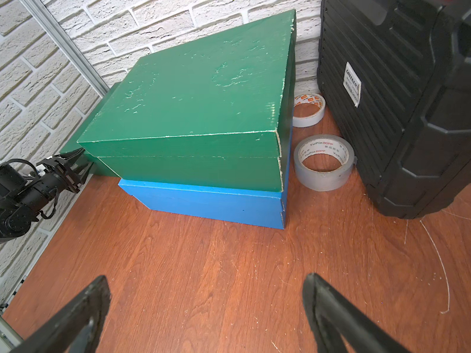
- the blue shoebox at column 252, row 207 or the green shoebox at column 193, row 121 closer to end-of-arm tool: green shoebox
